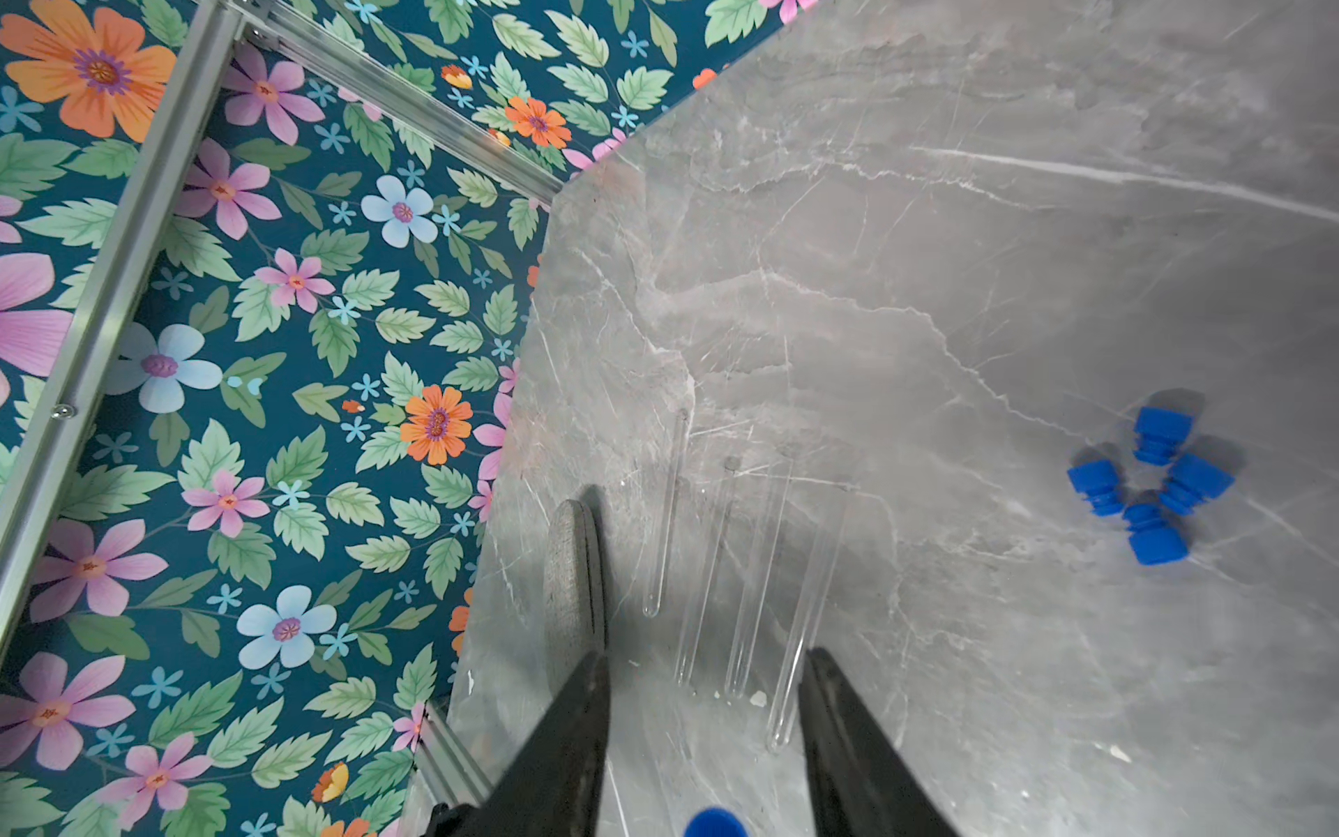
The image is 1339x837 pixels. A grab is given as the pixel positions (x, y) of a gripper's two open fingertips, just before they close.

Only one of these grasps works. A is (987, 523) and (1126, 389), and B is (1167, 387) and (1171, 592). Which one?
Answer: B

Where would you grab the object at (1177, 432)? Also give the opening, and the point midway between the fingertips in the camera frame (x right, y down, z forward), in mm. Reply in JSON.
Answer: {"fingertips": [[1047, 494], [1278, 476]], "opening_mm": 68, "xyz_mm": [188, 30, 191]}

